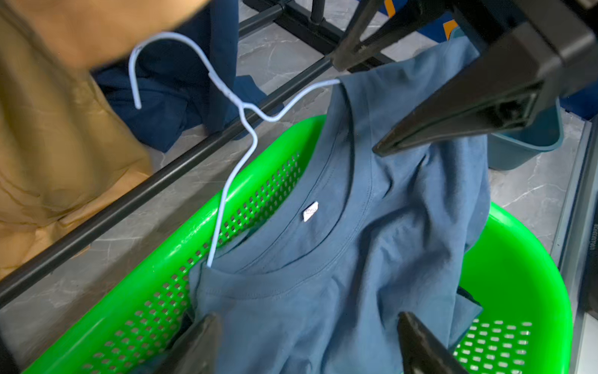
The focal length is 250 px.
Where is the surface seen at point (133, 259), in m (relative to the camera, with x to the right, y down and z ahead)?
(-0.174, 0.071, 0.279)

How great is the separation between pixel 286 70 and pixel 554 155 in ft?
1.497

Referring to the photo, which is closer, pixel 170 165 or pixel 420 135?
pixel 420 135

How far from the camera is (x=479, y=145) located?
0.219 meters

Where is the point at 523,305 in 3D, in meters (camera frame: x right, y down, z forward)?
(0.182, 0.090, 0.198)

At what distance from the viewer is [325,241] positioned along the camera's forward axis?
0.221 m

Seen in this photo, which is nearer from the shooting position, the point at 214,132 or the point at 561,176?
the point at 214,132

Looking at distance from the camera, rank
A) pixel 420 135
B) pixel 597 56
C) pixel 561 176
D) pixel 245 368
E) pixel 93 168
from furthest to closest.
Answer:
pixel 561 176
pixel 93 168
pixel 245 368
pixel 420 135
pixel 597 56

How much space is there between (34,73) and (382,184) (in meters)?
0.240

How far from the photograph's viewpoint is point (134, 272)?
18.0 centimetres

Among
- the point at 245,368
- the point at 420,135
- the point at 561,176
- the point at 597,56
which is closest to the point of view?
the point at 597,56

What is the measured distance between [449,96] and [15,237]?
1.293 ft

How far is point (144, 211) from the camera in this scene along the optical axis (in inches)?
12.00

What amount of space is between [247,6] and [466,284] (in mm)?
595

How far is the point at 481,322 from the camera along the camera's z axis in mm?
223

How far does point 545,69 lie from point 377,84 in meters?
0.144

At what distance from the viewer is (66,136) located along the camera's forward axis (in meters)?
0.175

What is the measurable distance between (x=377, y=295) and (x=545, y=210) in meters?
0.297

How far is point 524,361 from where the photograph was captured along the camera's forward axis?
17.4cm

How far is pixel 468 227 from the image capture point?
0.213 m

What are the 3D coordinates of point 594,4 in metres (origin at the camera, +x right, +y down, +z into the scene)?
(0.101, -0.058, 0.081)

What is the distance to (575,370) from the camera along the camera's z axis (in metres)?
0.251

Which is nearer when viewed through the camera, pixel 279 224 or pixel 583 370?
pixel 279 224
